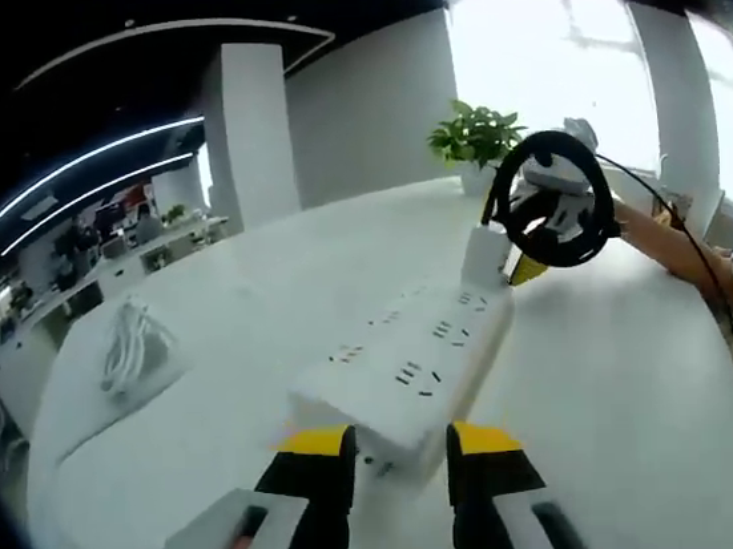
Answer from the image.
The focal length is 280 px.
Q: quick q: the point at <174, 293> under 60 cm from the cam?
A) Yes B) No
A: A)
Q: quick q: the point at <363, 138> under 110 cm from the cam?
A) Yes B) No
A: B)
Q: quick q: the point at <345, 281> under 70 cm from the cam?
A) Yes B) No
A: A)
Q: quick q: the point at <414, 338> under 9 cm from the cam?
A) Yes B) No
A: B)
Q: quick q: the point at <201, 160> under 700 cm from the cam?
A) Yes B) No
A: A)
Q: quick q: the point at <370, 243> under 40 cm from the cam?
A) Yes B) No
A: B)
